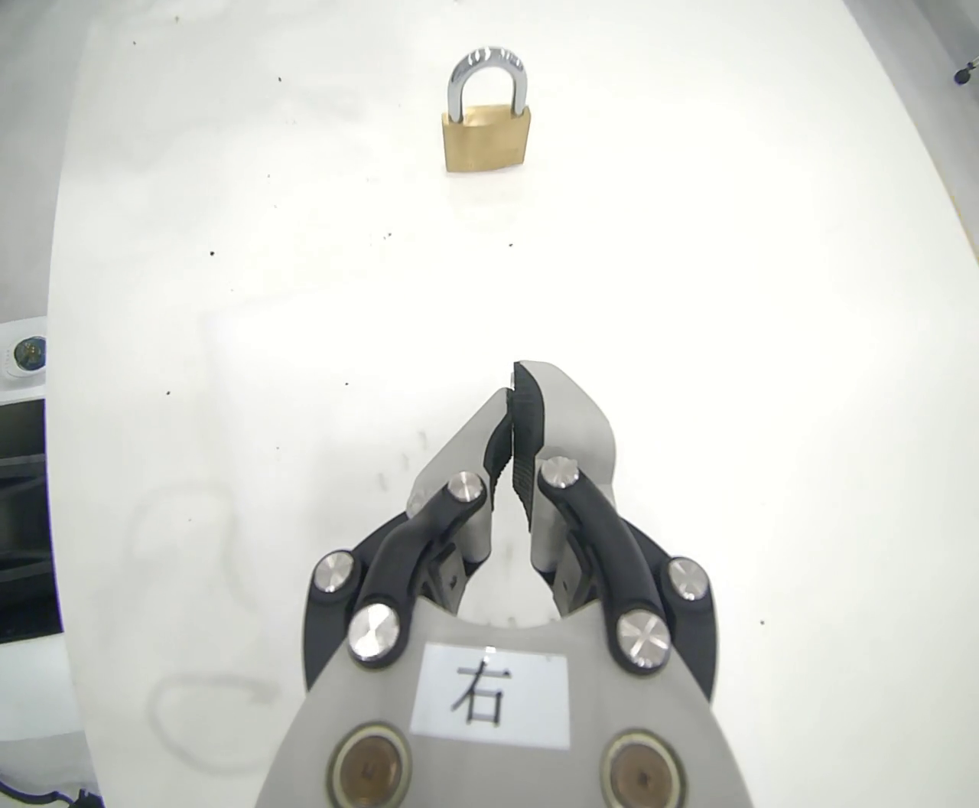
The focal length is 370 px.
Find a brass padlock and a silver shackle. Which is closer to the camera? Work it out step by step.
Brass padlock: pixel (487, 138), depth ≈ 18.5 cm
Silver shackle: pixel (487, 57), depth ≈ 14.6 cm
Depths: 14.6 < 18.5
Answer: silver shackle
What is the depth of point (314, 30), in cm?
21.9
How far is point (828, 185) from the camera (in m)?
0.225
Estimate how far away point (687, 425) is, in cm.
18.9
